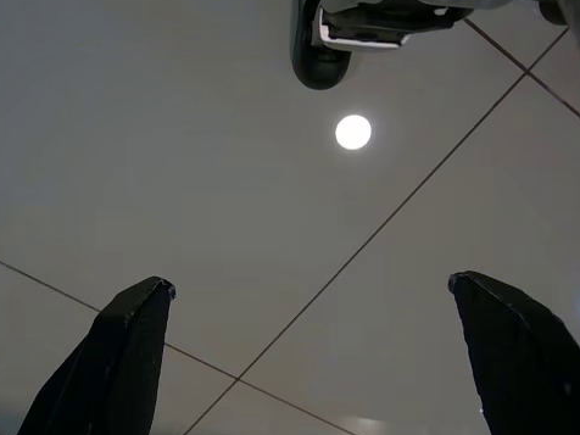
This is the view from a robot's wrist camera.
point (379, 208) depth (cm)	63.5
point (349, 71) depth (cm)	55.3
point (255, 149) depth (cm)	58.6
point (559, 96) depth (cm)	57.5
